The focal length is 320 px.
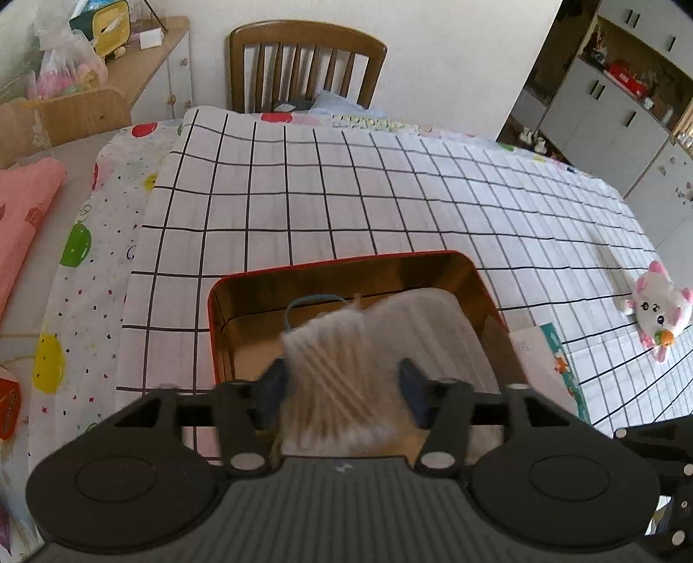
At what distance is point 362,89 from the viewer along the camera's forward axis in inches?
33.13

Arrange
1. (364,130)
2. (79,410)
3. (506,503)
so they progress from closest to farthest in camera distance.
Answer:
(506,503) → (79,410) → (364,130)

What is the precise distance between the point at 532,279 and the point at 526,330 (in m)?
0.091

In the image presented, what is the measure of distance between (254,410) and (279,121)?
40.8 cm

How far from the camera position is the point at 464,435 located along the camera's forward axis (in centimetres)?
6.7

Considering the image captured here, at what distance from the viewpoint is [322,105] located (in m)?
0.805

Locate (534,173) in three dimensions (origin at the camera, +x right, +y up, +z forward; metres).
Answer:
(0.326, 0.198, 0.459)

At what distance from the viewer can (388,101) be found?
105.2 cm

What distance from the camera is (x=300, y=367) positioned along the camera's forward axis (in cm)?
14.3

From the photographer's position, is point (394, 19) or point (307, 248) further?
point (394, 19)

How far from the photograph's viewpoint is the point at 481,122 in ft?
3.924

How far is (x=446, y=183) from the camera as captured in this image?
377 millimetres

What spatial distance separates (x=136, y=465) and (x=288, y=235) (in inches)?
9.92

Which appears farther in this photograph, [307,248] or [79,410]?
[307,248]

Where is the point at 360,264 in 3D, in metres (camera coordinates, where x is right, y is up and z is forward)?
(0.011, 0.016, 0.212)

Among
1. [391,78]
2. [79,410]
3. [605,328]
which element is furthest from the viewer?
[391,78]

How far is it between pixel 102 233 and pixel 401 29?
3.487 ft

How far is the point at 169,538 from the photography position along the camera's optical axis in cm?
3.6

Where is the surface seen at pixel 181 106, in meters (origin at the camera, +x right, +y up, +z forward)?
(-0.423, 0.475, 0.671)

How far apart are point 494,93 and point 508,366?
1342mm

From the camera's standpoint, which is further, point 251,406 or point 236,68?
point 236,68

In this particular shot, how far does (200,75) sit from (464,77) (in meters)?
0.952

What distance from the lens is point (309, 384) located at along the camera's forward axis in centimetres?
14.1
